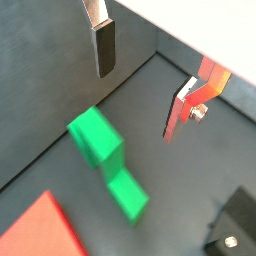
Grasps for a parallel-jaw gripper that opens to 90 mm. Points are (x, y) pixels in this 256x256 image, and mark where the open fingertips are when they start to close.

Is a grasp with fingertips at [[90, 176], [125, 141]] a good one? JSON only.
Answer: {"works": true}

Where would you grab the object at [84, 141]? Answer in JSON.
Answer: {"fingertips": [[73, 142], [129, 151]]}

